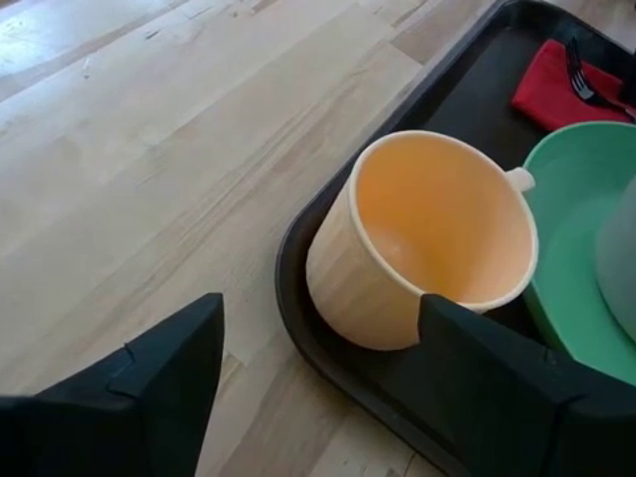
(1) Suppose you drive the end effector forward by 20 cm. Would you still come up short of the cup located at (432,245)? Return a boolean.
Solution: false
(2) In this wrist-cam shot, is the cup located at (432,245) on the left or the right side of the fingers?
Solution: right
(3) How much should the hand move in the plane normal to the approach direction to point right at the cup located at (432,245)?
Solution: right: 6.8 cm, down: 2.7 cm
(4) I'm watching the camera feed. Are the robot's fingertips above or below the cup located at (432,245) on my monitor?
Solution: below
